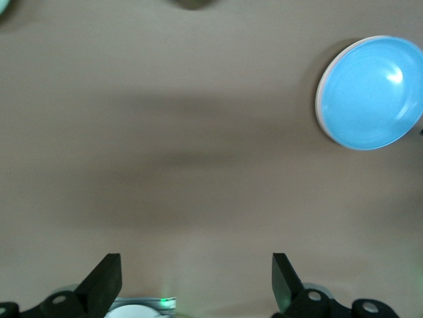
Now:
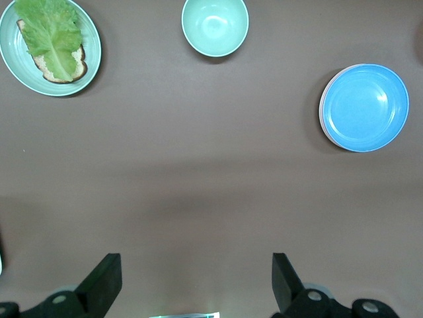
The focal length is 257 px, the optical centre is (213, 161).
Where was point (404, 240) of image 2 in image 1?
[380, 242]
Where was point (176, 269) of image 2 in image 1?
[128, 255]
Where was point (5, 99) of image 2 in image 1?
out of view
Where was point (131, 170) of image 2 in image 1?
[72, 142]
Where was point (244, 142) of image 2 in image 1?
[219, 120]
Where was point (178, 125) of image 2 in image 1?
[134, 90]
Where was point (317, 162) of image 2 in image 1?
[304, 154]
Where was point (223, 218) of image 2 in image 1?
[184, 206]
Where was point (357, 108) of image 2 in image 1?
[364, 95]
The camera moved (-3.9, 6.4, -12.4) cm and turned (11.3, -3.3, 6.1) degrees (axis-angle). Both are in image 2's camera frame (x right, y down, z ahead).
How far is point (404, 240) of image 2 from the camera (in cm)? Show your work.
Match in image 1: (380, 242)
Lens distortion: small
Corrected for the turn = (380, 242) rotated by (-11.3, 3.3, -6.1) degrees = (429, 285)
Parallax in y = 285 - 240 = 45 px
Pixels from centre = 285 - 161 = 124 px
Depth = (focal length · move down - pixels from centre · move ahead) / parallax = (257 · 6.4 - 124 · (-12.4)) / 45 = (1644.8 - (-1537.6)) / 45 = 3182.4 / 45 = 70.7 cm
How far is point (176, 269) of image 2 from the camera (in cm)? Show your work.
Match in image 1: (128, 255)
Lens distortion: small
Corrected for the turn = (128, 255) rotated by (-11.3, 3.3, -6.1) degrees = (150, 324)
Parallax in y = 324 - 269 = 55 px
Pixels from centre = 324 - 161 = 163 px
Depth = (focal length · move down - pixels from centre · move ahead) / parallax = (257 · 6.4 - 163 · (-12.4)) / 55 = (1644.8 - (-2021.2)) / 55 = 3666 / 55 = 66.7 cm
